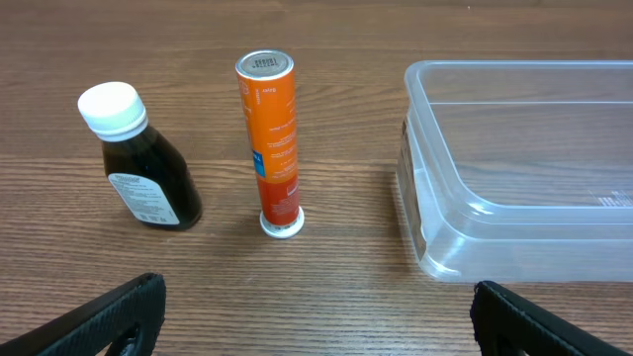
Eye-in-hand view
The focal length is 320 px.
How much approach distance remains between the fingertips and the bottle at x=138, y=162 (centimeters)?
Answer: 10.6
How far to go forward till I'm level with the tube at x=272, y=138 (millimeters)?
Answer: 91
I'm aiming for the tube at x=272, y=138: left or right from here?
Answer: left
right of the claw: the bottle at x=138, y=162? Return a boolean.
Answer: False
